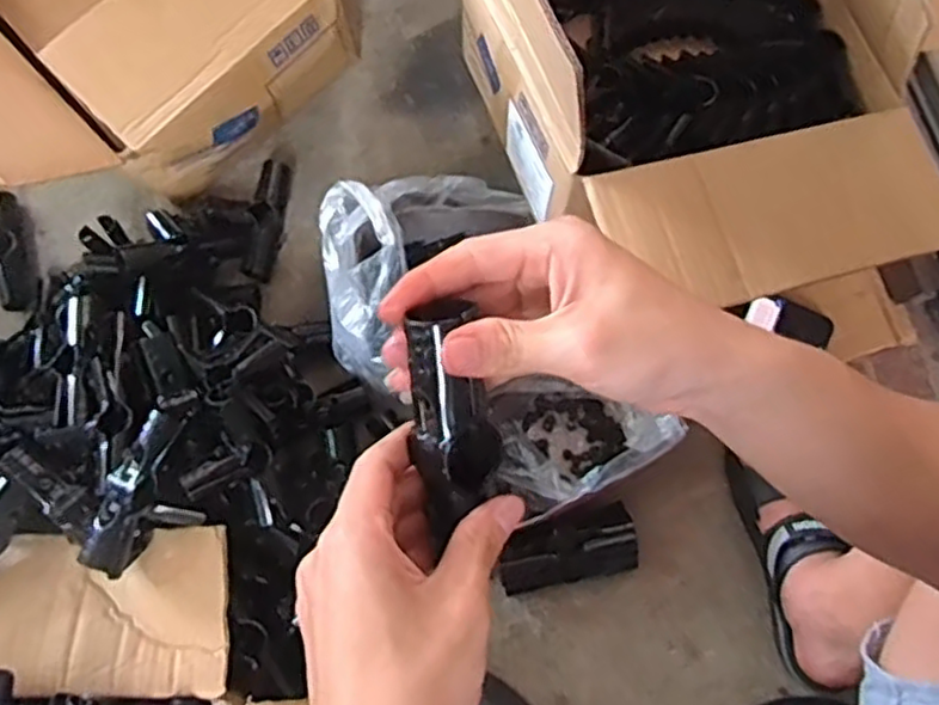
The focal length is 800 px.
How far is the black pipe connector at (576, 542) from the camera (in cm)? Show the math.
Opposite edges: (498, 565), (636, 533)
Physical size ≈ 13.6 cm
Apparent size = √((636 - 498)² + (565 - 533)²) = 142 px
Distance = focal length × physical size / apparent size = 800 × 13.6 / 142 = 76.6 cm
